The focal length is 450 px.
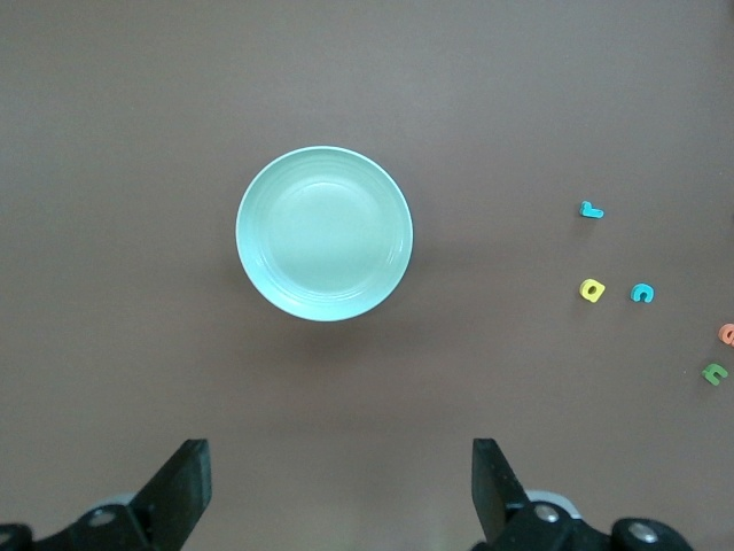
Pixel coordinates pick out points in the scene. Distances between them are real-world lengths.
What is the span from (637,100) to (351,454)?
55.1cm

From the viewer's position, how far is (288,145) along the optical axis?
49.9 centimetres

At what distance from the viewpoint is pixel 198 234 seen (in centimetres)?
52.2

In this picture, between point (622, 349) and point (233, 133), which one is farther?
point (622, 349)

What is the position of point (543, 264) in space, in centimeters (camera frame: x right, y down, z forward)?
(20.9, -1.9, 53.7)

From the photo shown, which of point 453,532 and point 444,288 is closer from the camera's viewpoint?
point 444,288

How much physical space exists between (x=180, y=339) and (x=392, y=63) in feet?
1.346

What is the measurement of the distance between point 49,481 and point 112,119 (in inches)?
19.16

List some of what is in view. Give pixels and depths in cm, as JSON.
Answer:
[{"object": "green plate", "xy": [325, 233], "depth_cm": 52.0}]

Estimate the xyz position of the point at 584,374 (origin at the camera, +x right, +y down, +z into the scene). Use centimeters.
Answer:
(27.7, 12.2, 57.3)

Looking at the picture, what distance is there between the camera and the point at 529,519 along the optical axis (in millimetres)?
102

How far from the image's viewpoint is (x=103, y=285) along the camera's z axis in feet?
1.752

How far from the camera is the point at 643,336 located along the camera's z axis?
1.842ft

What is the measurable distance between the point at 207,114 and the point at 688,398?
69.9 cm

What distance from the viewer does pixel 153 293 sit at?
0.537m

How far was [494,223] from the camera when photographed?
524mm

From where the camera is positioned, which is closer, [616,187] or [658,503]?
[616,187]

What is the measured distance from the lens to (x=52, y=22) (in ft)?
1.524
